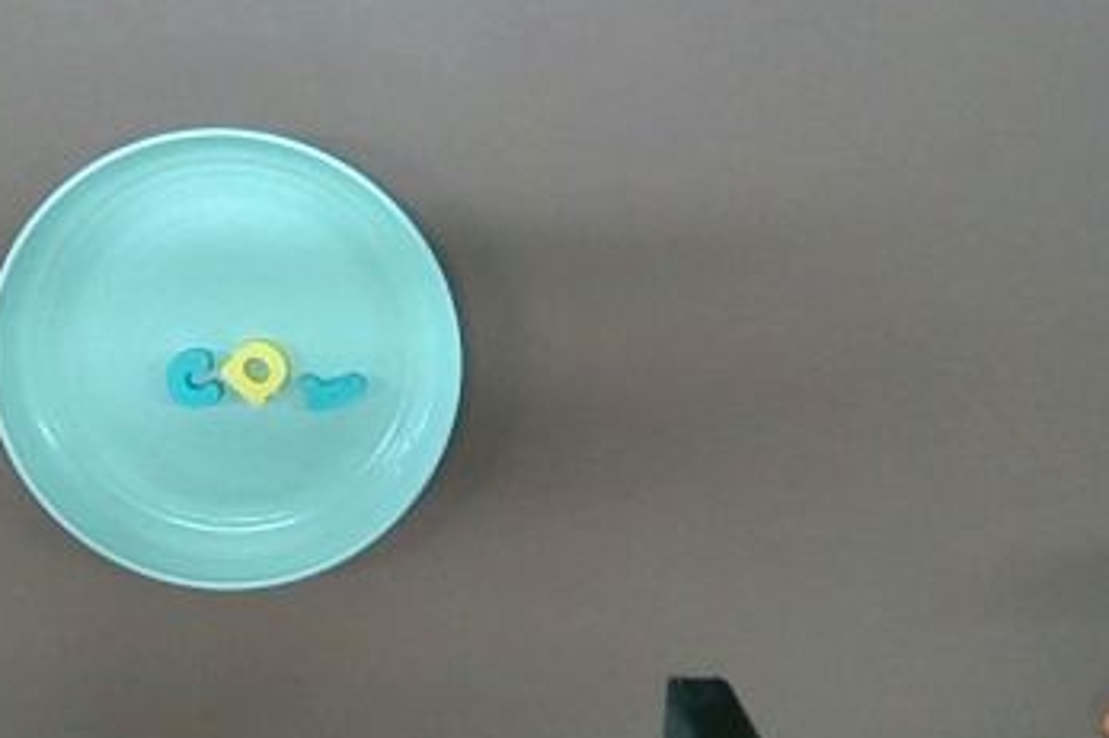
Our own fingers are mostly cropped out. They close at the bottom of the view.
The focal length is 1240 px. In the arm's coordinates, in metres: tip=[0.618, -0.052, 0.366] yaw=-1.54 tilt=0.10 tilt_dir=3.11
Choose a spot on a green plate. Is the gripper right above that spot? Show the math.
Green plate: at (212, 241)
Spot straight below the gripper: (361, 225)
Gap right in the image: about -0.063 m
Gap up in the image: about -0.006 m
Image right, in the arm's axes = (cos(yaw), sin(yaw)) = (cos(-1.54), sin(-1.54)) = (0.031, -1.000)
Image up, in the arm's axes = (-sin(yaw), cos(yaw)) = (1.000, 0.031)
Move = gap right * image right + gap up * image up = -0.063 * (0.031, -1.000) + (-0.006) * (1.000, 0.031) = (-0.008, 0.063) m
New position = tip + move = (0.618, -0.052) + (-0.008, 0.063) = (0.610, 0.011) m
Distance to move = sqrt((-0.008)^2 + 0.063^2) = 0.064 m
Lined up (within 0.02 m)? 0.064 >= 0.02, so no
